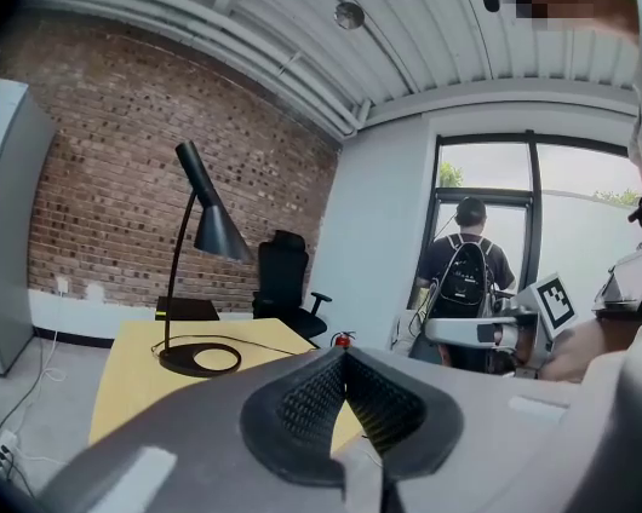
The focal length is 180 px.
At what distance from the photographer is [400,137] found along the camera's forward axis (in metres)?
1.629

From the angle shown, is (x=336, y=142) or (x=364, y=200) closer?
(x=364, y=200)

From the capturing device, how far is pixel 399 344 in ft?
4.244

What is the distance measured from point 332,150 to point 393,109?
2.854 ft

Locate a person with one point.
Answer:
[503, 271]

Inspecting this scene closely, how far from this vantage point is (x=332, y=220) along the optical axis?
82.68 inches

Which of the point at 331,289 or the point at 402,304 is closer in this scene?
the point at 402,304

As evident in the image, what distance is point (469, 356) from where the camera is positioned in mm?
170

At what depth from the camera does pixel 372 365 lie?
0.270 ft

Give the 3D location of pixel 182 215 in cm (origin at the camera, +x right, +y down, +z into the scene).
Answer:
(-108.5, -31.3, 124.9)

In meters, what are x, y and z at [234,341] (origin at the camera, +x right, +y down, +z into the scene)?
(-0.287, 0.277, 0.546)

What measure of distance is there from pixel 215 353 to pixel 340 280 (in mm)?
1515

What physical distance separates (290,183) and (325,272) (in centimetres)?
104.0

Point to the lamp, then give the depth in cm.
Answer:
(204, 220), 36.6 cm

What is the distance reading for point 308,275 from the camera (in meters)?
2.179

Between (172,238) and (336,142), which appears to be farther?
(336,142)

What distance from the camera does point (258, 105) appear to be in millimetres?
1428

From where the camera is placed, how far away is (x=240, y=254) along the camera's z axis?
1.296ft

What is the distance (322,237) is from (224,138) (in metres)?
1.429
